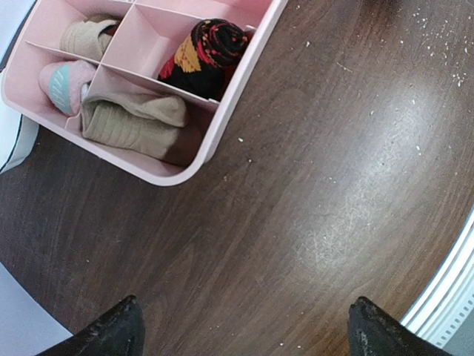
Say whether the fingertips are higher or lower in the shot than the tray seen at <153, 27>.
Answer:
lower
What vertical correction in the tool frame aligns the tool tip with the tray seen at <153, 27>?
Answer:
0.144 m up
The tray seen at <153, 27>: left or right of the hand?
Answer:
left
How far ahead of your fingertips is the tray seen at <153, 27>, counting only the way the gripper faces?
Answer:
0.182 m
